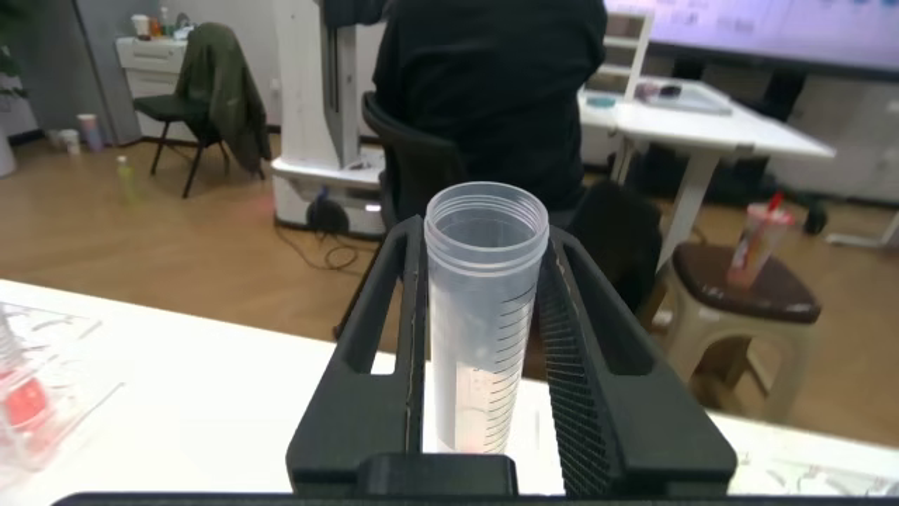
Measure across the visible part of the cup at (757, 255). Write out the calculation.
True size ≈ 18.5 cm
Edge pixels: (748, 287), (772, 210)
Size in the image = √((772 − 748)² + (287 − 210)²) = 81 px
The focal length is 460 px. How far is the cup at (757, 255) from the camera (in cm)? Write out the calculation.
Depth = focal length × true size ÷ size in the image = 460 × 18.5 ÷ 81 = 105.1 cm
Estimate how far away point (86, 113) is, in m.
2.722
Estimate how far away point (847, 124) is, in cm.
272.4
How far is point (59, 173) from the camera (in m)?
2.430
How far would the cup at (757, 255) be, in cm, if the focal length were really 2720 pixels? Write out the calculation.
Depth = focal length × true size ÷ size in the image = 2720 × 18.5 ÷ 81 = 621.2 cm
